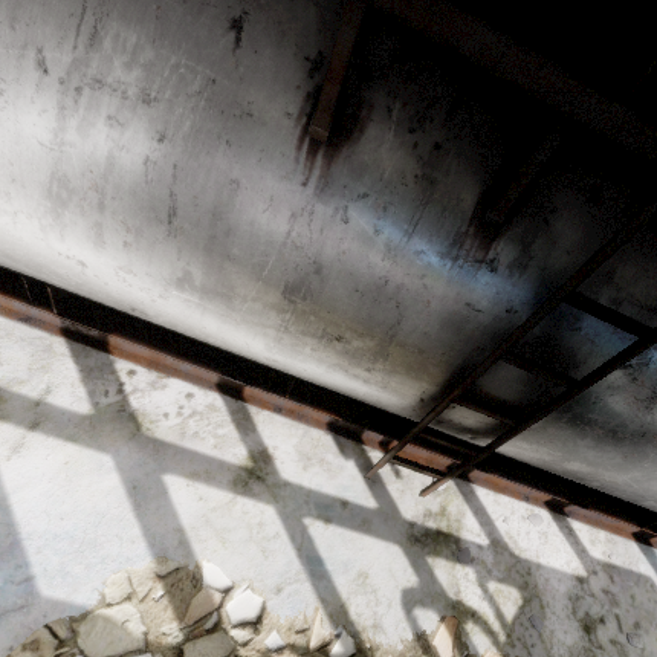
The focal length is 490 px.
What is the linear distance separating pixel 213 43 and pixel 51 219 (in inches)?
55.7

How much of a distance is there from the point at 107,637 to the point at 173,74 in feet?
12.4

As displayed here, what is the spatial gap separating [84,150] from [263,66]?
105cm

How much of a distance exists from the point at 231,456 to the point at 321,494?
37.1 inches

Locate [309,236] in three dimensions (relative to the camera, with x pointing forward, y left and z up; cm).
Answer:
(291, 9, 52)

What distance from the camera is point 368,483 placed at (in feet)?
16.1

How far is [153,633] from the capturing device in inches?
145

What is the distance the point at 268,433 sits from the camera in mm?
4953

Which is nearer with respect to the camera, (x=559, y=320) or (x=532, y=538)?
(x=559, y=320)

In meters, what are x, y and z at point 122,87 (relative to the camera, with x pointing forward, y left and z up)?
(2.73, 0.99, 1.18)

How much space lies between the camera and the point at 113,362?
4.96 metres

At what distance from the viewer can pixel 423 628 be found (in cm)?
422

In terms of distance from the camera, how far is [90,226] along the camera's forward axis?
10.4 ft

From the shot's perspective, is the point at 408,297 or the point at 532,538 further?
the point at 532,538

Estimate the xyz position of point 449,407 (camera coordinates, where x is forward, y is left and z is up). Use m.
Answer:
(3.61, -0.94, -0.61)

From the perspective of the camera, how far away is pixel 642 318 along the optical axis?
2.88 metres

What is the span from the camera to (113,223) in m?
3.11

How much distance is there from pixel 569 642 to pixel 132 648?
4099mm

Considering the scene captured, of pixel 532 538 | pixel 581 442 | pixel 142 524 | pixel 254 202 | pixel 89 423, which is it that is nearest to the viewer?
pixel 254 202

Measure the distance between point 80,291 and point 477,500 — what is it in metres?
4.26

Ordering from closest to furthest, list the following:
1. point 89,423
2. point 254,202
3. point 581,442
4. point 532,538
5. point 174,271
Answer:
point 254,202, point 174,271, point 581,442, point 89,423, point 532,538

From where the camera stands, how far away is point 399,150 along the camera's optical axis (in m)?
2.73
